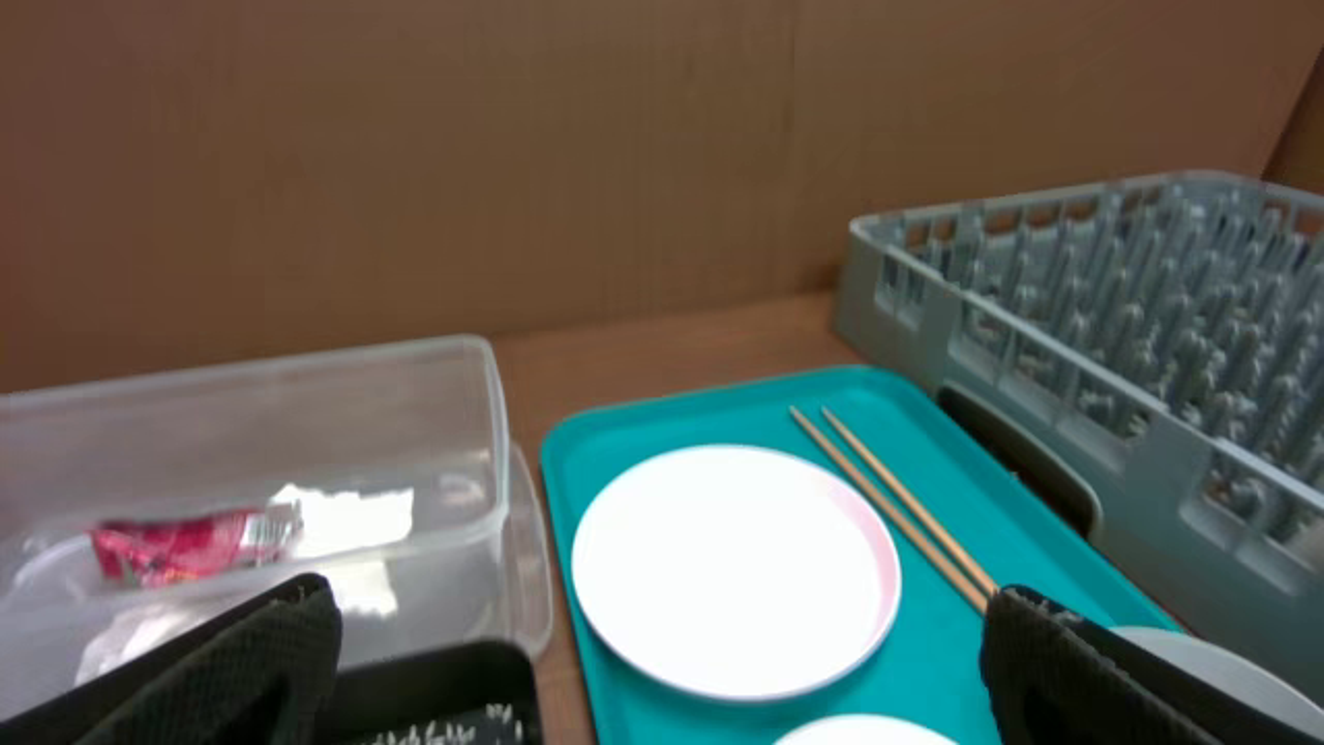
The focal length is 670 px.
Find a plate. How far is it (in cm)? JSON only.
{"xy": [737, 565], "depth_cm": 40.2}
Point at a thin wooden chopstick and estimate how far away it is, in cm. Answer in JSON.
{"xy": [898, 518], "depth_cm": 43.1}
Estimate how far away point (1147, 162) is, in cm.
76.4
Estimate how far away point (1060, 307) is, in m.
0.617
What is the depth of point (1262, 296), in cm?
53.8
